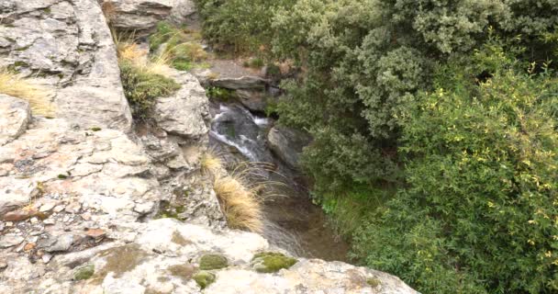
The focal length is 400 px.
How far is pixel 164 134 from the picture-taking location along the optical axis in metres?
5.93

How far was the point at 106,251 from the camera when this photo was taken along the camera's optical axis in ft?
10.2

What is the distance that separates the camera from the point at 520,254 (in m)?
4.09

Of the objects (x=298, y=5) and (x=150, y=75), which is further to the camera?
(x=298, y=5)

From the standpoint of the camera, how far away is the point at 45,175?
3678mm

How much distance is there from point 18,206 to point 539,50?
649 centimetres

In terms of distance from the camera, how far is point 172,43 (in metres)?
11.6

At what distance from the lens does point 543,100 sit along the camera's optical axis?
4.68 meters

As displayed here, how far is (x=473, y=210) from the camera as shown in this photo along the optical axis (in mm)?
4363

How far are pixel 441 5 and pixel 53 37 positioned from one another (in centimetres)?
569

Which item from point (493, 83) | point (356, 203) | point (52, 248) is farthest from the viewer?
point (356, 203)

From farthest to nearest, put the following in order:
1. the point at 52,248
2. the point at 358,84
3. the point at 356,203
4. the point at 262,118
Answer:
1. the point at 262,118
2. the point at 356,203
3. the point at 358,84
4. the point at 52,248

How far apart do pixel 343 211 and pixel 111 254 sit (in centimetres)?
506

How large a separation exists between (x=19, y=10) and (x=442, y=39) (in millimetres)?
6308

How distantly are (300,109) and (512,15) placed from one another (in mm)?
3919

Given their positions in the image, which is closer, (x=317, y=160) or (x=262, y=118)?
(x=317, y=160)

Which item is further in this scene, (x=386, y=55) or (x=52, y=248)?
(x=386, y=55)

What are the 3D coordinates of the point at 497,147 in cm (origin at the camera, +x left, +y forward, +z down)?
(-225, 412, 0)

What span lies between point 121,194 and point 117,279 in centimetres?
107

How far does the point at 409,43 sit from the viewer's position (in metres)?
5.82

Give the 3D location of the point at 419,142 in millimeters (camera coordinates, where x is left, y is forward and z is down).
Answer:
(-1792, 5102, -53)

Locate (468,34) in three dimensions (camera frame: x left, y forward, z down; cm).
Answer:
(-252, 533, -149)

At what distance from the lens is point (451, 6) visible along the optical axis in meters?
5.30
